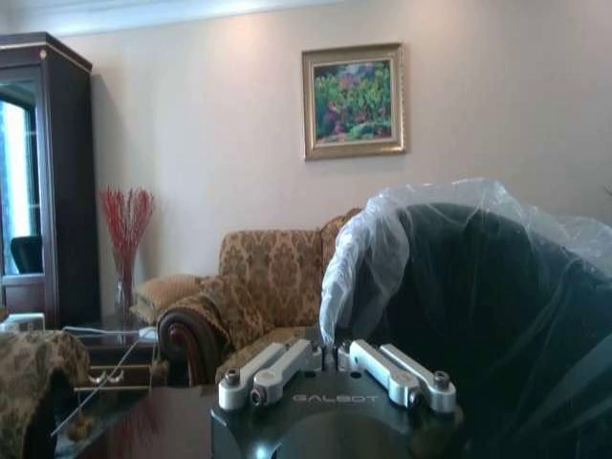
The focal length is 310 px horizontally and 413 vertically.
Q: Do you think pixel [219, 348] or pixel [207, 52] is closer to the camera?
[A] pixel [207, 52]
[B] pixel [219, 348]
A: B
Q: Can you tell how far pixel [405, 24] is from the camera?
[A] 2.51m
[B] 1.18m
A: A
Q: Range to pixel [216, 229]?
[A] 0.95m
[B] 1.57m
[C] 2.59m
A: C
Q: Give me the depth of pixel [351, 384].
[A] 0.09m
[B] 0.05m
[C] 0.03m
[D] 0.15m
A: D
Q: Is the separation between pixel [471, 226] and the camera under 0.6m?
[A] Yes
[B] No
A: A
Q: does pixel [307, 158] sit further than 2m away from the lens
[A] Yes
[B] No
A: A
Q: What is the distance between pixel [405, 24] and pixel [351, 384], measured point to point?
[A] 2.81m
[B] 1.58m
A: A
